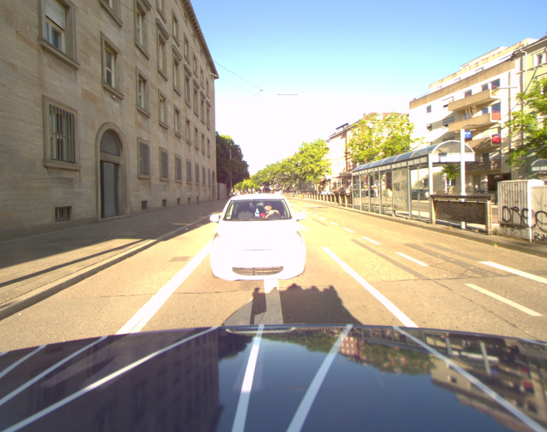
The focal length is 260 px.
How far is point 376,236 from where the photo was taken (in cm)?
899

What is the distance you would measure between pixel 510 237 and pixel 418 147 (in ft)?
133

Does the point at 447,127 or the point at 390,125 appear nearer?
the point at 447,127

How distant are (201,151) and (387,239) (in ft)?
88.2

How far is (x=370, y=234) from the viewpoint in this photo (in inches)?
372

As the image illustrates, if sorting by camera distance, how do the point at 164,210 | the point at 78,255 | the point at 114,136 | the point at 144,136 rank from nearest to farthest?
the point at 78,255 < the point at 114,136 < the point at 144,136 < the point at 164,210

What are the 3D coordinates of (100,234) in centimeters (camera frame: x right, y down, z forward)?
(-636, 67, 937)

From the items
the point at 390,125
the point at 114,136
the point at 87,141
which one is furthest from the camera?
the point at 390,125

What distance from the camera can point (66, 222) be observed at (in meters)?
9.68

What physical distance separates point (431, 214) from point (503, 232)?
275 centimetres

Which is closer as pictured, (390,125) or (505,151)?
(505,151)

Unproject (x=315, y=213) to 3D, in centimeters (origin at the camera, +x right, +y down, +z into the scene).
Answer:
(273, -22, 1749)

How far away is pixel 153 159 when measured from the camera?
675 inches

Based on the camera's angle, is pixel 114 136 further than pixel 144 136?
No

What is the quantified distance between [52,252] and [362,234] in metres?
9.32

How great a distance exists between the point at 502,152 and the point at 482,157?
2.21m

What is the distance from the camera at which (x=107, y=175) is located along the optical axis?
40.4 feet

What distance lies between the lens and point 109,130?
11990 millimetres

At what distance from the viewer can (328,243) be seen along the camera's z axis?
26.6 feet

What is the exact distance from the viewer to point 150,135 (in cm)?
1656

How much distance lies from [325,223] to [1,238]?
11600 mm

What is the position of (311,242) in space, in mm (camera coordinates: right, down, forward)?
(1176, 803, 8399)

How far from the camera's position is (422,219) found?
12.5 metres
